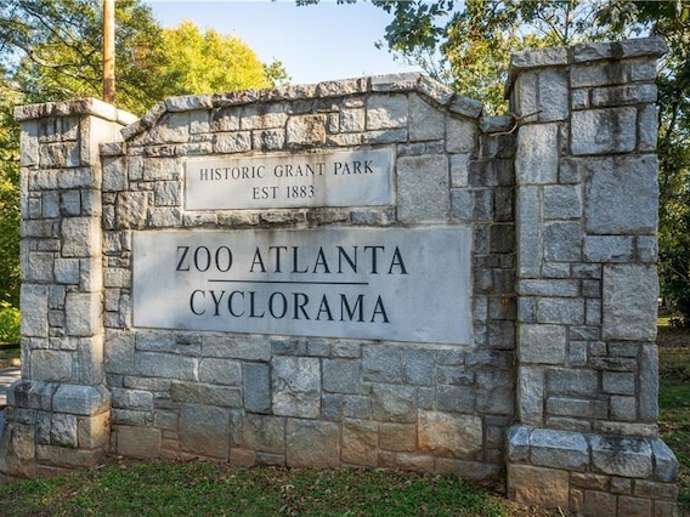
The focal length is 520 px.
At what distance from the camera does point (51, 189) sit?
13.8ft

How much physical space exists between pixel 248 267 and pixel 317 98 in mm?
1356

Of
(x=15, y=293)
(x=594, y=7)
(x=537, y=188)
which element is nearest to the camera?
(x=537, y=188)

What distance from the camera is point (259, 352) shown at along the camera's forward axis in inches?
152

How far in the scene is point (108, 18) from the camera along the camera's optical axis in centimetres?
789

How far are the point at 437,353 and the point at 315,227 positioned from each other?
4.06 feet

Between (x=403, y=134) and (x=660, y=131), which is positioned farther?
(x=660, y=131)

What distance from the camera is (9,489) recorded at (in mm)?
3817

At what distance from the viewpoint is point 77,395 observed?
402cm

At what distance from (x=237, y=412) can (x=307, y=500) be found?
91 centimetres

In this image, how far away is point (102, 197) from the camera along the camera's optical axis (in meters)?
4.18

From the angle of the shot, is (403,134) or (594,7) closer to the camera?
(403,134)

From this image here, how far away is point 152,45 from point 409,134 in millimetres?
8744

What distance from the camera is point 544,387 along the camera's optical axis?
10.5ft

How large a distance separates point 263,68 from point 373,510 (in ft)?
70.1

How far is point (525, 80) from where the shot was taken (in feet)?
10.7

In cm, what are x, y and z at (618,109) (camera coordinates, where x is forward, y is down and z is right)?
(311, -88, 163)

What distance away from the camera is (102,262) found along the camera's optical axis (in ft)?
13.7

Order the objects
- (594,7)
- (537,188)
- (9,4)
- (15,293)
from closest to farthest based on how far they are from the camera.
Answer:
(537,188)
(594,7)
(9,4)
(15,293)

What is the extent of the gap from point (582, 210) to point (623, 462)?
1488mm

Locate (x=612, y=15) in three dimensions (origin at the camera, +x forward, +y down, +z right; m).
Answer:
(4.19, -1.95, 2.14)

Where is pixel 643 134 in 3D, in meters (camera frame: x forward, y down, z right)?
(3.09, -0.73, 1.76)
